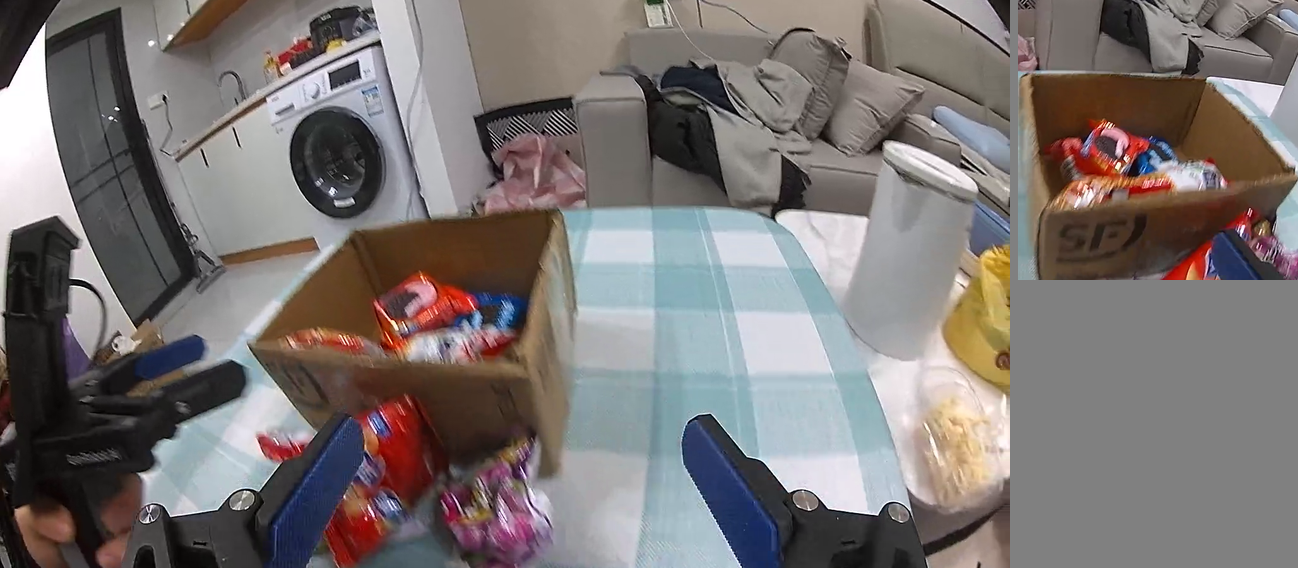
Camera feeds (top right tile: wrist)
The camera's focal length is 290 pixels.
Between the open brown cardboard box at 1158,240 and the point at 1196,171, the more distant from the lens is the point at 1196,171.
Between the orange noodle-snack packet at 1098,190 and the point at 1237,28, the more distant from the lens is the point at 1237,28.
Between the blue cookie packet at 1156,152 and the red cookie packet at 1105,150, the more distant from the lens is the blue cookie packet.
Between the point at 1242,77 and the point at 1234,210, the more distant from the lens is the point at 1242,77.
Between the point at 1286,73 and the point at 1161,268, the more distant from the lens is the point at 1286,73.
